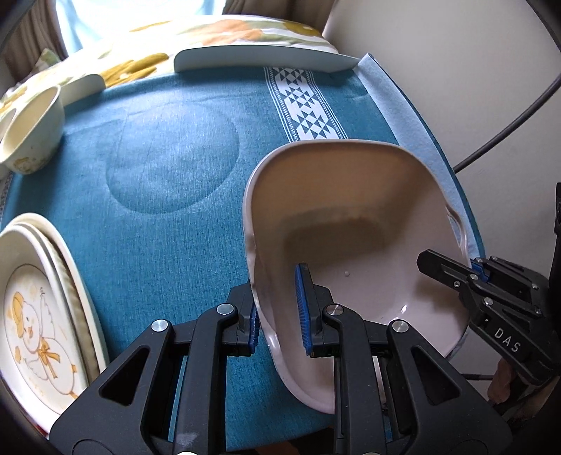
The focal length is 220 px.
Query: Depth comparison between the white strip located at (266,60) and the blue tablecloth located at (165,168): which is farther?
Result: white strip
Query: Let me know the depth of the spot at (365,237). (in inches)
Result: 6
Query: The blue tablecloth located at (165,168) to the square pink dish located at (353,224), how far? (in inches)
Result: 6
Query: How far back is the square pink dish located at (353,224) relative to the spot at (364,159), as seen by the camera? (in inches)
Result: 1
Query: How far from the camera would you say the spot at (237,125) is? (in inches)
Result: 8
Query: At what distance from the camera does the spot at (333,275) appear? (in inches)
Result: 6
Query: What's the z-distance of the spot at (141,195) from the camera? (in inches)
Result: 6
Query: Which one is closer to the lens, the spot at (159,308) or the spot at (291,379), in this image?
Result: spot at (291,379)
